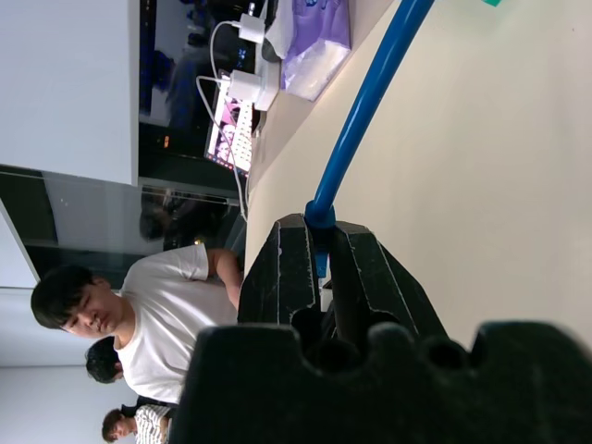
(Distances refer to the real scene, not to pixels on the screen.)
straight-line distance the spot at (140,306) to the spot at (444,111): 94.1 cm
more distant of the spot at (140,306) / the spot at (444,111): the spot at (140,306)
the spot at (185,249) camera range: 103.5 cm
the spot at (356,352) vs the spot at (465,149) nearer camera: the spot at (356,352)
the spot at (134,273) minus the spot at (572,56) depth: 84.7 cm
Distance (the spot at (185,249), the spot at (134,273)): 15.0 cm
